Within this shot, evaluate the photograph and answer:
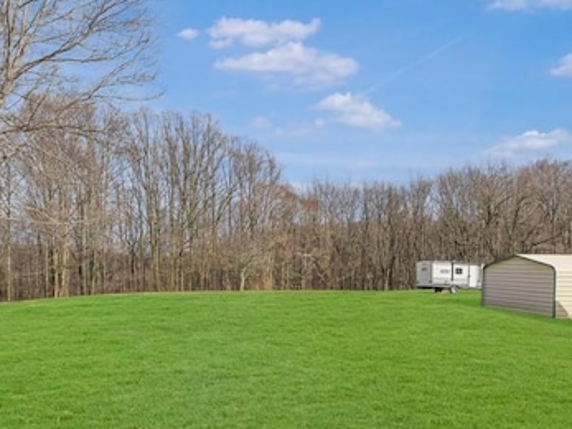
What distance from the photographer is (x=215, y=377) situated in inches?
295

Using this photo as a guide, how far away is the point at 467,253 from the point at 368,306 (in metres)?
29.6

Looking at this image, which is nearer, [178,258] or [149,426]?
[149,426]

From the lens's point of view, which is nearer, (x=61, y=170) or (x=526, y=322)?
(x=526, y=322)

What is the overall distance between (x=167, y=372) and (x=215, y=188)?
34.2 metres

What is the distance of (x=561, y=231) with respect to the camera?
44410 mm

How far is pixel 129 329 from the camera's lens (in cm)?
1125

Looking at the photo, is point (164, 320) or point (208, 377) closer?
point (208, 377)

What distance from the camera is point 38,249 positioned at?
34.6 meters

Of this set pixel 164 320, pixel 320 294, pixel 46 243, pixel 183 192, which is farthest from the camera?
pixel 183 192

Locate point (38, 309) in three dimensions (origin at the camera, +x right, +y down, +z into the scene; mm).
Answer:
(-6081, 2323, 14158)

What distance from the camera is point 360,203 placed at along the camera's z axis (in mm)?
48046

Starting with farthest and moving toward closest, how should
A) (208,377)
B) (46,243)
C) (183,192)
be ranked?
1. (183,192)
2. (46,243)
3. (208,377)

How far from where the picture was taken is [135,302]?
16768mm

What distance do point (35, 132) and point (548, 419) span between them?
46.6 ft

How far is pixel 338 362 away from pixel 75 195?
24625mm

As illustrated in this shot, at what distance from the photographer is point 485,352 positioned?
989 centimetres

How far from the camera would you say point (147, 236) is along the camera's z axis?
3819 cm

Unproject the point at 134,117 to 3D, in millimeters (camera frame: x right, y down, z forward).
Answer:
(-10301, -6472, 40509)

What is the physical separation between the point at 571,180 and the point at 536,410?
1677 inches

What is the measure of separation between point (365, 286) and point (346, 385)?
38.6 m

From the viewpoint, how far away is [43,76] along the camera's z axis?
54.0ft

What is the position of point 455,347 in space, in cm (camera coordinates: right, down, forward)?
(284, 225, 1025)
